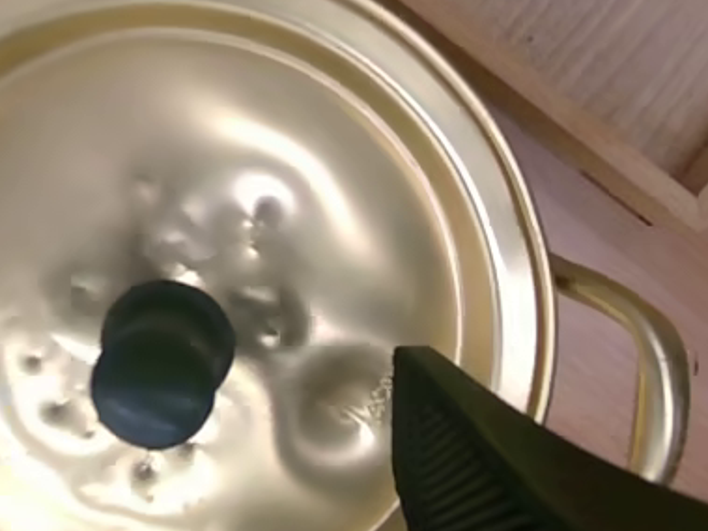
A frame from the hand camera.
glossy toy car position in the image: not in frame
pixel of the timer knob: not visible
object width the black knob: 0.024 meters
